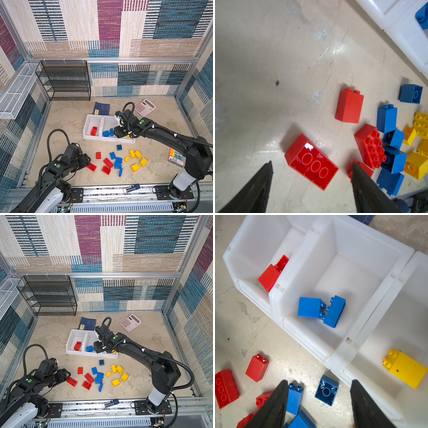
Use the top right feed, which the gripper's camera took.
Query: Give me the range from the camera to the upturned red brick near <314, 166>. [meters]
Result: Roughly 0.141 metres.
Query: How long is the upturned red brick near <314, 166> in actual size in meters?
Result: It measures roughly 0.066 metres.
